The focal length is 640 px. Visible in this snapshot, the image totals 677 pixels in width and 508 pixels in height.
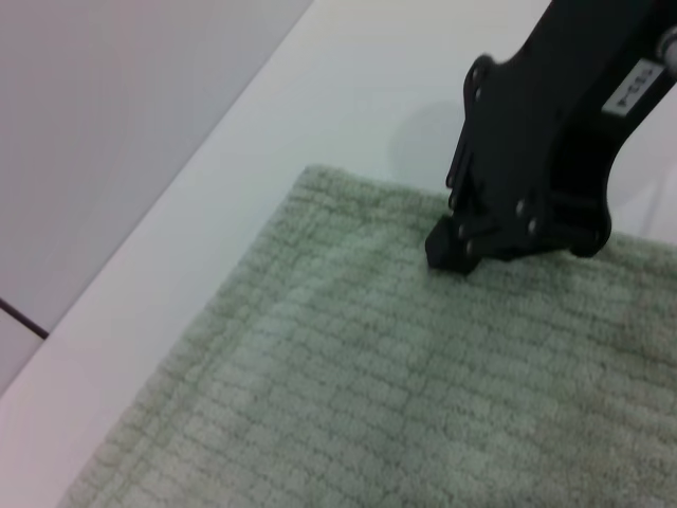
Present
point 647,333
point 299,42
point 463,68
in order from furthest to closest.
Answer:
point 299,42 → point 463,68 → point 647,333

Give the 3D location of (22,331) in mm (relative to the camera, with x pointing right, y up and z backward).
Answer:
(-165, -40, -349)

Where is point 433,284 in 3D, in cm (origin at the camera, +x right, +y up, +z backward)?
(4.4, -1.2, -27.5)

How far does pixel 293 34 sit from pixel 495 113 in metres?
0.266

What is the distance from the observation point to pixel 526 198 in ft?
0.656

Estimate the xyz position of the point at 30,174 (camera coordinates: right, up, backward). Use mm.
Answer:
(-151, 42, -326)

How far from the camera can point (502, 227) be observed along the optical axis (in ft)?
0.703

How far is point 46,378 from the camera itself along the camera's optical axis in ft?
1.114

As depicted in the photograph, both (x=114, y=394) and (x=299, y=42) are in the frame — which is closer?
(x=114, y=394)

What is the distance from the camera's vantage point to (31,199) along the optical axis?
1.084ft

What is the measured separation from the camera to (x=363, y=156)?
0.349 m

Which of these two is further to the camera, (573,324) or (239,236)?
(239,236)

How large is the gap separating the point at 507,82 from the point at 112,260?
25.4cm

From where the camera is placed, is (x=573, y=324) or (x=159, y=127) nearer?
(x=573, y=324)

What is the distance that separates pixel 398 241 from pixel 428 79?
0.120 meters

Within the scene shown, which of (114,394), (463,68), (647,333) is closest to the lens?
(647,333)

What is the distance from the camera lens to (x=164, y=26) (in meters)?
0.366

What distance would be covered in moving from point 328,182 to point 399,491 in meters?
0.153

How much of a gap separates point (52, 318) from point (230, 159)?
13.5cm

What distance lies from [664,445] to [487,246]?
0.085m

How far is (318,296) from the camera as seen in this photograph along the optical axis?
0.953ft

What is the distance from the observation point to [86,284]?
369 millimetres

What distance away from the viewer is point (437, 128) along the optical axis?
340 millimetres
